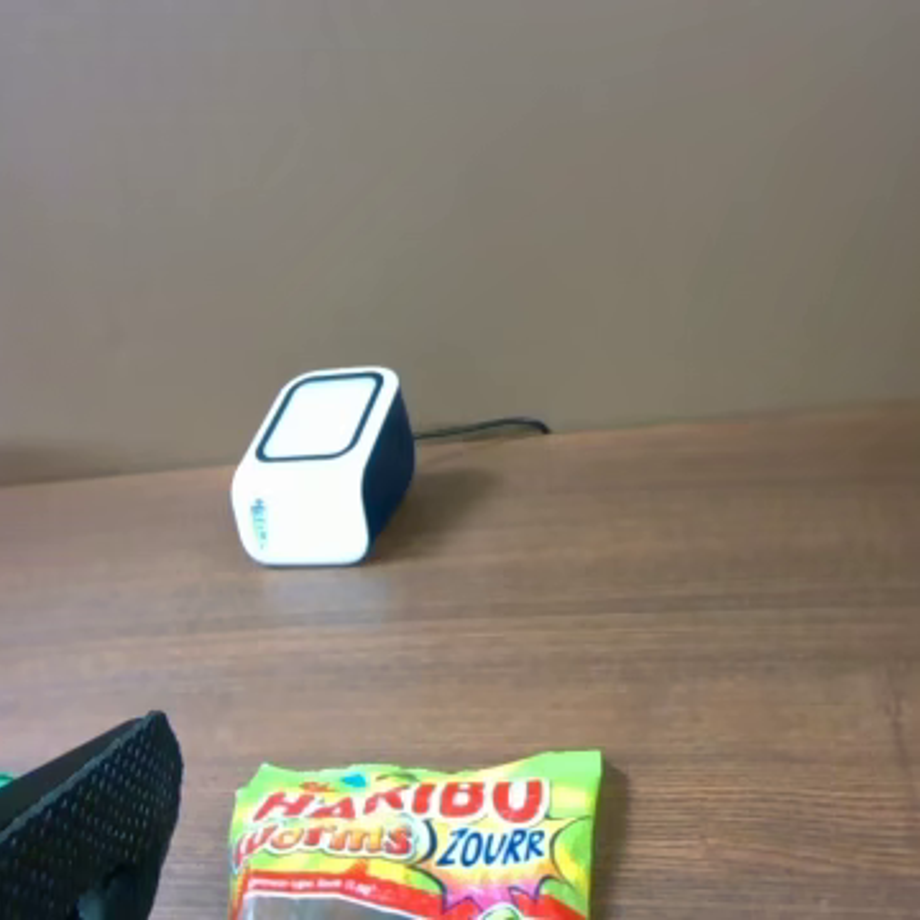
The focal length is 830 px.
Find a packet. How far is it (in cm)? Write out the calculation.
Location: (371, 839)
Edges: (231, 835), (591, 835)
Span in pixels = 591 − 231 = 360 px
Actual span ≈ 12.6 cm
Distance from the camera = focal length × actual span ÷ span in pixels = 830 × 12.6 ÷ 360 = 29.1 cm
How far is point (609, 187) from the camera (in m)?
0.559
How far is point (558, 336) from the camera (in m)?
0.613
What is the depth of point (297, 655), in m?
0.437
